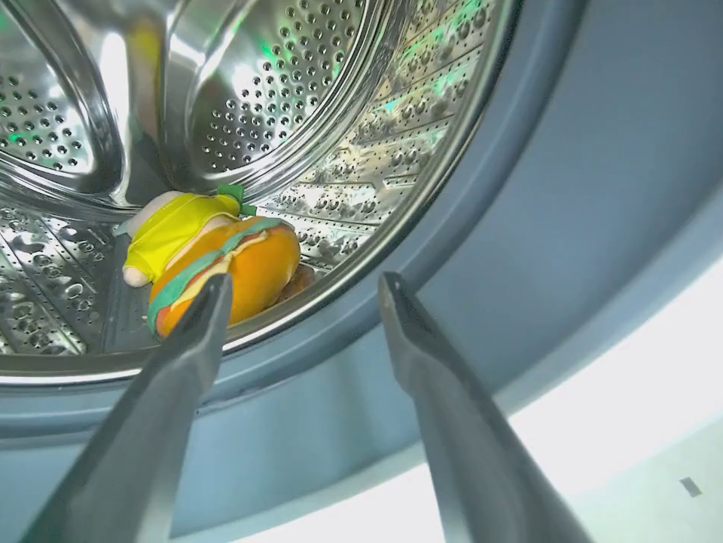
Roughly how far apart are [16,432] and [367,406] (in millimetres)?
163

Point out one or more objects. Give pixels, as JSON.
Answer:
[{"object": "grey gasket", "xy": [511, 225]}, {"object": "plush toy", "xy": [211, 257]}]

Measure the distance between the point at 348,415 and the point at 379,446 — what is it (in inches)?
0.73

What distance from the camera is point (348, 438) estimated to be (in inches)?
5.73

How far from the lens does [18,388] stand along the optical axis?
0.157m

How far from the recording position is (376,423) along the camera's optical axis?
0.471 ft

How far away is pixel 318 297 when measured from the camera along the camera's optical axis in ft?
0.599

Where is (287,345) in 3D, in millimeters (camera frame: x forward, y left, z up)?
(182, 38, -37)

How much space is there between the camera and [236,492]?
5.68 inches

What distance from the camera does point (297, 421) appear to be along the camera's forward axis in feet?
0.519

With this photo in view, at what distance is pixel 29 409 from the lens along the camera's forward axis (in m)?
0.155

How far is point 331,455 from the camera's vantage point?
14.4 centimetres

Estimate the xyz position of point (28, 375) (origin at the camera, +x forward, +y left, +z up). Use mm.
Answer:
(162, 167, -53)
